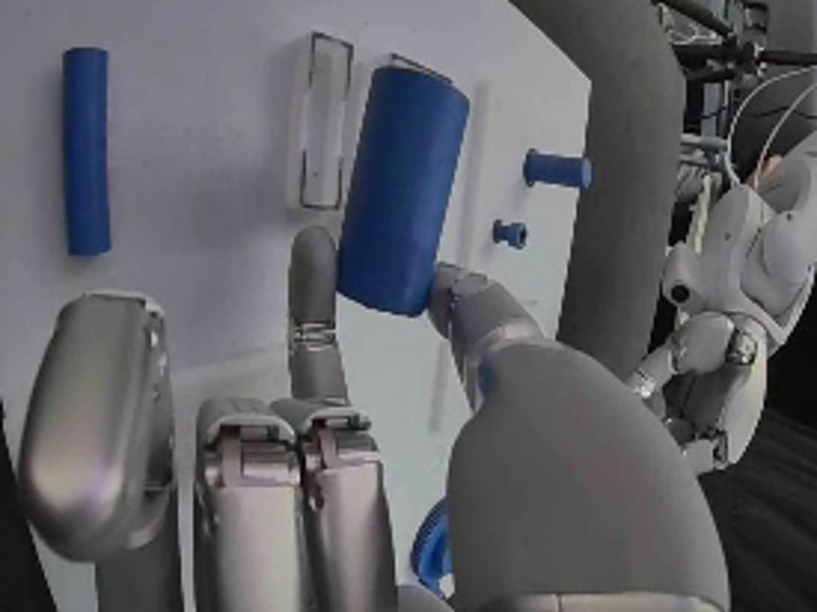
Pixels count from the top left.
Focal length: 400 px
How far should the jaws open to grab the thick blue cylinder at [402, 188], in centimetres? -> approximately 3.0 cm
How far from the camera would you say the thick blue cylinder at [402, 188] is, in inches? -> approximately 4.5 in
